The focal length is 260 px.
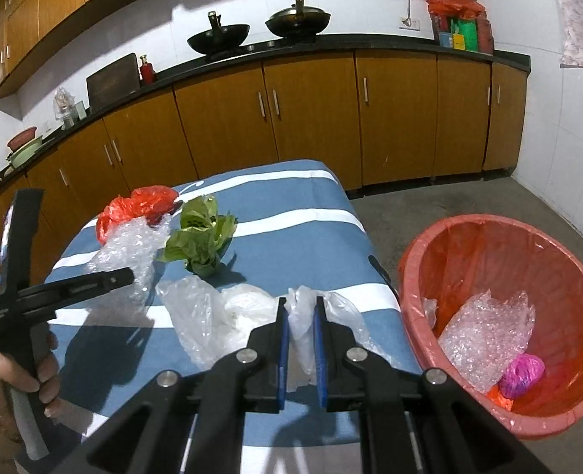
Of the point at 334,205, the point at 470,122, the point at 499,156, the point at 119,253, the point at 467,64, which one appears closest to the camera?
the point at 119,253

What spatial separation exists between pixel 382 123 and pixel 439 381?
117.1cm

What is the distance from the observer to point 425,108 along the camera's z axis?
98.0cm

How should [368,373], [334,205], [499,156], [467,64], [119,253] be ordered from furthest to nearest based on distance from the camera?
[499,156] > [467,64] > [334,205] > [119,253] > [368,373]

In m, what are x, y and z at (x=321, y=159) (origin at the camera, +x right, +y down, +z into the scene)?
(0.132, -0.348, 1.118)

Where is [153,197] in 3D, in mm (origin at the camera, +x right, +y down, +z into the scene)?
(-217, -63, 363)

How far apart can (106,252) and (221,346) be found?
222 millimetres

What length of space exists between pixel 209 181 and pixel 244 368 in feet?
1.444

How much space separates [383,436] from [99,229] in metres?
0.423

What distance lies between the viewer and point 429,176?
122.8 centimetres

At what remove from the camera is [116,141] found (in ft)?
3.066

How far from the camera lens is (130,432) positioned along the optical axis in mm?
44

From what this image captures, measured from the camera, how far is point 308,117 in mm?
999

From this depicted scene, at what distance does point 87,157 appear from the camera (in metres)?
0.940

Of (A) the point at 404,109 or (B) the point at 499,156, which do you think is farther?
(B) the point at 499,156

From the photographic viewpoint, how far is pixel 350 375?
0.070 m

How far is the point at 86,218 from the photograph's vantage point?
3.716 ft

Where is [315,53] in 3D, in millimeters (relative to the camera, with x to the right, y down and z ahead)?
(86, -726, 834)

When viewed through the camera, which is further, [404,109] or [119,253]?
[404,109]

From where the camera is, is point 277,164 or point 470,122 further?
point 470,122

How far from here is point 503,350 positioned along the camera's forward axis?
0.194 metres

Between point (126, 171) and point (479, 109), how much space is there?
1.799 m

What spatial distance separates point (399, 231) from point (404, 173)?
0.355m
